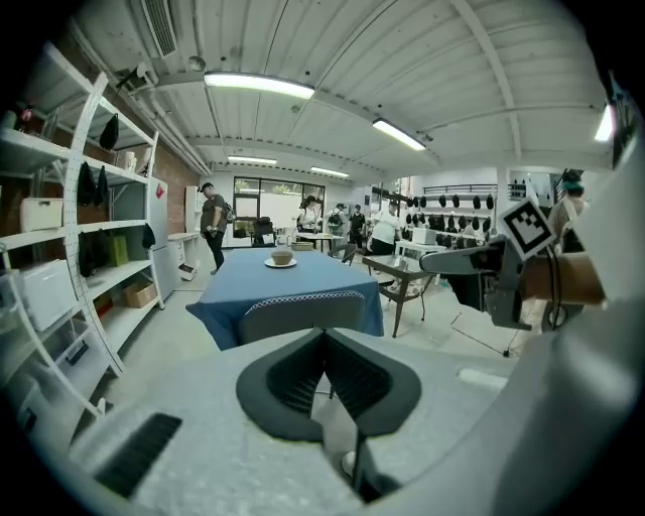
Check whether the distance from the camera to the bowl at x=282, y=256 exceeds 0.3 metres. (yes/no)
yes

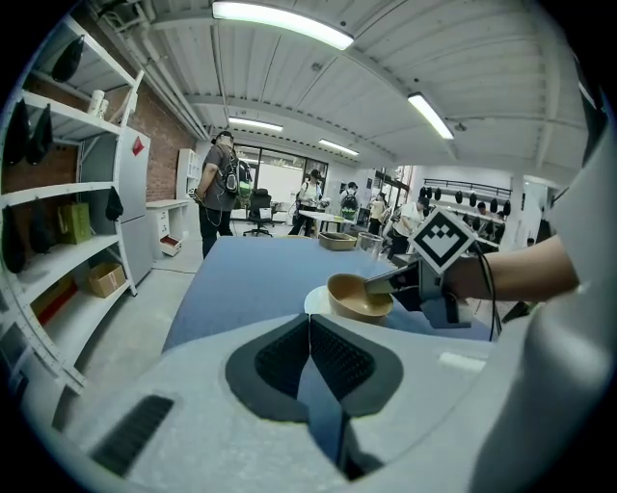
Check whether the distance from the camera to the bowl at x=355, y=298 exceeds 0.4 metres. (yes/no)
no

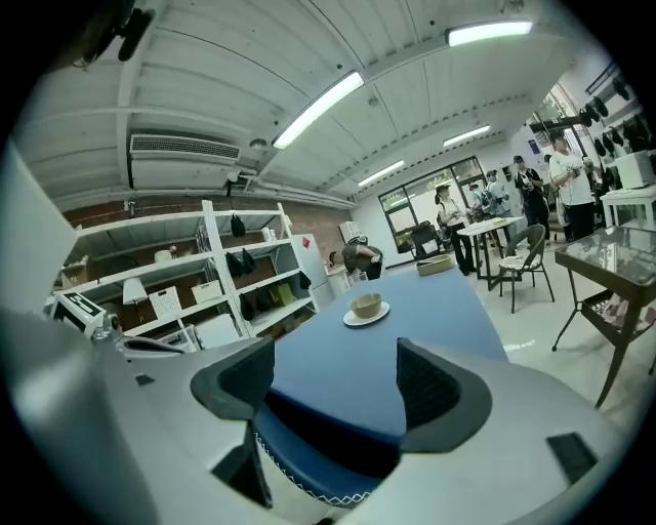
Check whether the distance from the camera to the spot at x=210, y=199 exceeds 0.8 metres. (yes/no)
yes

